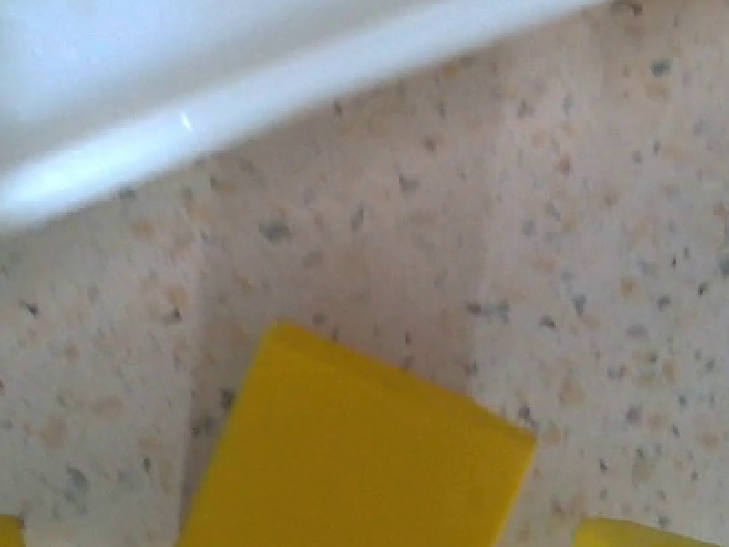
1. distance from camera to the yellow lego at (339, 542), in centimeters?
7.4 centimeters.
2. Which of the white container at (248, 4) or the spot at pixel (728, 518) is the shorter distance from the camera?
The white container at (248, 4).
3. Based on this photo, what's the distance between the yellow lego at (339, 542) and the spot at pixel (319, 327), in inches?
1.5 inches.
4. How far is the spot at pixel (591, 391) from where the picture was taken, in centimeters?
11.1 centimeters.
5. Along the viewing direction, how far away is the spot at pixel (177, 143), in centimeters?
7.5 centimeters.
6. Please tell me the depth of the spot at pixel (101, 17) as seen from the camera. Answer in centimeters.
6.5 centimeters.
